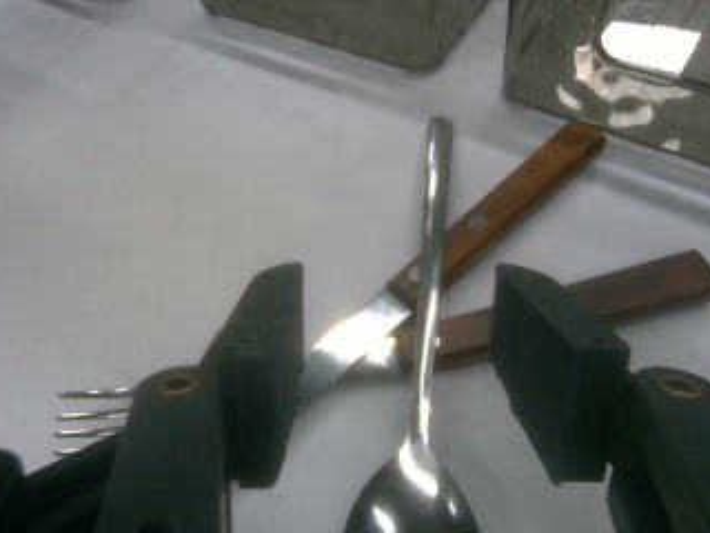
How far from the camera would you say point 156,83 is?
9.85 inches

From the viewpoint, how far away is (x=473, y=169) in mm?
188

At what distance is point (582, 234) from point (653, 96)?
50 mm

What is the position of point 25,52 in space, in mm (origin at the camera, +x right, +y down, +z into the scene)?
(-197, -128, 287)

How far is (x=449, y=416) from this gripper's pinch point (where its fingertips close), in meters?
0.054

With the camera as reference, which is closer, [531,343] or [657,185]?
[531,343]

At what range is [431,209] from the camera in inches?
7.17

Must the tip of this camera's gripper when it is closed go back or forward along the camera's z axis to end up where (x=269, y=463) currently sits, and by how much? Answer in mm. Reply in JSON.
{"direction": "back", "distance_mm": 38}

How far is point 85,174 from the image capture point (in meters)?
0.225

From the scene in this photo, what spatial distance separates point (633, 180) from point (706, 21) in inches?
3.77

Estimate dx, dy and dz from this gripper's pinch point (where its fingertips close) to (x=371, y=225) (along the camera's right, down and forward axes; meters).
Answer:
(-0.002, -0.022, 0.071)

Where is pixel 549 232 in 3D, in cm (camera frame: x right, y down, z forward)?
(6.8, -1.2, 17.0)

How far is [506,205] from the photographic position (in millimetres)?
167

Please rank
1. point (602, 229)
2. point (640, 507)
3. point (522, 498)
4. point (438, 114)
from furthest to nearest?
point (438, 114), point (602, 229), point (522, 498), point (640, 507)

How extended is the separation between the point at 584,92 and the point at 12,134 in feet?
0.894

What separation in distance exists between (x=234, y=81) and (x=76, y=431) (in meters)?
0.171

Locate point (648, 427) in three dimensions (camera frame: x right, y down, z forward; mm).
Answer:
(37, 20, 60)

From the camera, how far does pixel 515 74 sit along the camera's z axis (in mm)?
188

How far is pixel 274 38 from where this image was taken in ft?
0.824

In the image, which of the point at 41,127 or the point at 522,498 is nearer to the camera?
the point at 522,498

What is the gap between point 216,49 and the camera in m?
0.256

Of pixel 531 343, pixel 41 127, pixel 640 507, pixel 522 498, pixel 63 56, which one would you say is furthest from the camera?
pixel 63 56

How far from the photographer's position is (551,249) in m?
0.166

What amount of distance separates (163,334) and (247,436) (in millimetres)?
116

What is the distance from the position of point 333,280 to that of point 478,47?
13.3 cm

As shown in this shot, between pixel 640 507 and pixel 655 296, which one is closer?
pixel 640 507

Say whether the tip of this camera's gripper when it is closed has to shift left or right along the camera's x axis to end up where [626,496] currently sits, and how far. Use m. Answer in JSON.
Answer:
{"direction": "right", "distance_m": 0.028}
